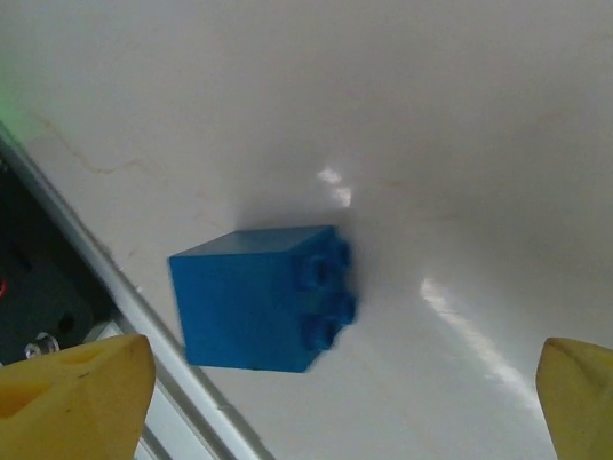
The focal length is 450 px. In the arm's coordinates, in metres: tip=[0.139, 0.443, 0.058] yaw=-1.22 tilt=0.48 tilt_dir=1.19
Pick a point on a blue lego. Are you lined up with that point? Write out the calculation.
Blue lego: at (267, 301)
Where the gripper would land: (397, 293)
Offset right in the picture ≈ -0.026 m
Offset up in the picture ≈ 0.005 m
Picture right, in the arm's axes = (cos(yaw), sin(yaw)) = (cos(-1.22), sin(-1.22)) = (0.344, -0.939)
Picture up, in the arm's axes = (-sin(yaw), cos(yaw)) = (0.939, 0.344)
Move = offset right × picture right + offset up × picture up = -0.026 × (0.344, -0.939) + 0.005 × (0.939, 0.344) = (-0.004, 0.026) m
Goal = tip + move = (0.139, 0.443) + (-0.004, 0.026) = (0.135, 0.469) m
Distance to move = √((-0.004)² + 0.026²) = 0.026 m
Lined up (within 0.02 m)? 0.026 ≥ 0.02, so no
